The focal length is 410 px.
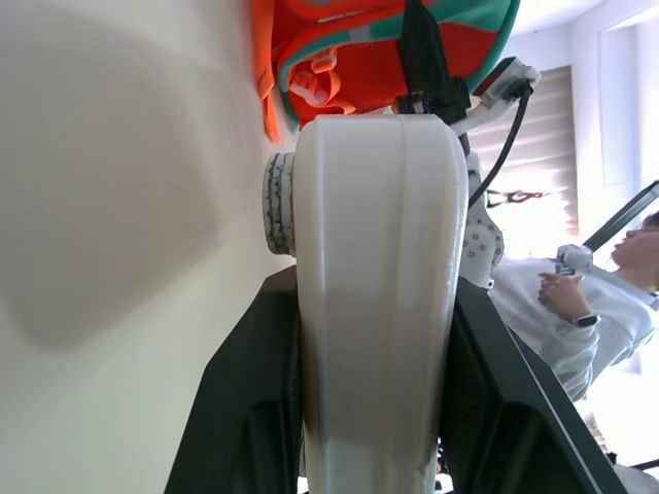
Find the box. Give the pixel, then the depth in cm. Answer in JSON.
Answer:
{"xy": [375, 257], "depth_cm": 6.2}

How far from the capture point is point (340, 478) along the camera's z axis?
75 millimetres

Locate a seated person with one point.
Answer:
(609, 297)

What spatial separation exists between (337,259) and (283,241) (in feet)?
0.051

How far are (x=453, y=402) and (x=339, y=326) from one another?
0.022 metres

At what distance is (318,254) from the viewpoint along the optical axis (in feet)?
0.207

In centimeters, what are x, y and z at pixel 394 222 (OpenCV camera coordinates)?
(1.0, -0.4, 6.2)

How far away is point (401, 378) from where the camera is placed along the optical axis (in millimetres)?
66

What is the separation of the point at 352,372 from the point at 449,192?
32 mm

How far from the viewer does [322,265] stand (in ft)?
0.206

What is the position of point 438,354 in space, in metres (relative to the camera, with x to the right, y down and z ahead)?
(0.018, 0.017, 0.065)

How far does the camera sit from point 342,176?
6.3cm

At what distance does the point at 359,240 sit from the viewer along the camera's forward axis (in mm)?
62

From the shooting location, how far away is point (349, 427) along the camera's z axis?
0.069 metres

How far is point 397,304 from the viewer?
6.3cm
